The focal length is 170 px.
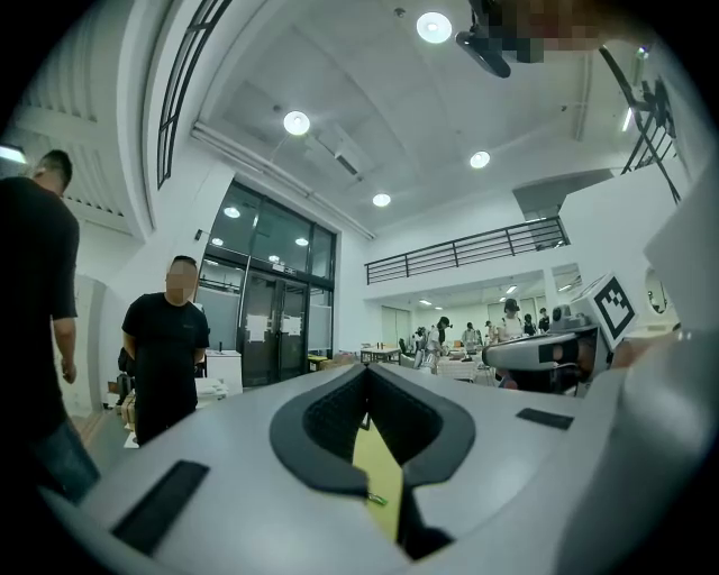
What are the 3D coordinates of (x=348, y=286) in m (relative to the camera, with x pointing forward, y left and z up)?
(5.146, 0.398, -0.075)

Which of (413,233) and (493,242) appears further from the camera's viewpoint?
(413,233)

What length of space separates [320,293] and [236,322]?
2342 millimetres

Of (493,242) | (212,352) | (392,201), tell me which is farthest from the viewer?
(392,201)

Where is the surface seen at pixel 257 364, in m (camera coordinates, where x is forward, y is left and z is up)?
(2.971, 2.131, -1.643)

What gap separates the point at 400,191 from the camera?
451.6 centimetres

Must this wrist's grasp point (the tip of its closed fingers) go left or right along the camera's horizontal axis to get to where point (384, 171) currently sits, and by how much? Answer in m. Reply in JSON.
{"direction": "right", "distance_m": 0.595}

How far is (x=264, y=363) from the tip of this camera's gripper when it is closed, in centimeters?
394.8

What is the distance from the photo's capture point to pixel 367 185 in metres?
4.408

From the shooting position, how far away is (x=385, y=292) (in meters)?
5.251

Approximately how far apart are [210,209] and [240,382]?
312.5 cm

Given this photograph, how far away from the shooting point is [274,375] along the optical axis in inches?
125.55

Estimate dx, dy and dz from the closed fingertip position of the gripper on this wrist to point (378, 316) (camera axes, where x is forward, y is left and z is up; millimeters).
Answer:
(6001, -582, -1107)

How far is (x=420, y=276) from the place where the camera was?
4701 mm

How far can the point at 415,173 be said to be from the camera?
396.1 cm

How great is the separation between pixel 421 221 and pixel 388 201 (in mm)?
1390

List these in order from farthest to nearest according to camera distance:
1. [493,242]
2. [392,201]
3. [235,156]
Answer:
[392,201]
[493,242]
[235,156]

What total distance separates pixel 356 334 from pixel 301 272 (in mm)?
2447

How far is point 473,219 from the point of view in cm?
416.5

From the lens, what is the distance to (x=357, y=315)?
5261mm

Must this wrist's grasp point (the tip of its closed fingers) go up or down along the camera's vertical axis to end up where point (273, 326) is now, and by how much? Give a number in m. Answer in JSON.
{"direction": "down", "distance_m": 0.867}

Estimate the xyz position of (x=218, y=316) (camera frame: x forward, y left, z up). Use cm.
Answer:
(258.7, 267.2, -59.2)

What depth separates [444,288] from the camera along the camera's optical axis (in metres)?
4.356

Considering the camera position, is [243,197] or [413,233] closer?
[243,197]

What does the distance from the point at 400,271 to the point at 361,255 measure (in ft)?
5.133

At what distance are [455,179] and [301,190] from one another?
417.4 centimetres

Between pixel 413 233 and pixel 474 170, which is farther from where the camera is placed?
pixel 413 233
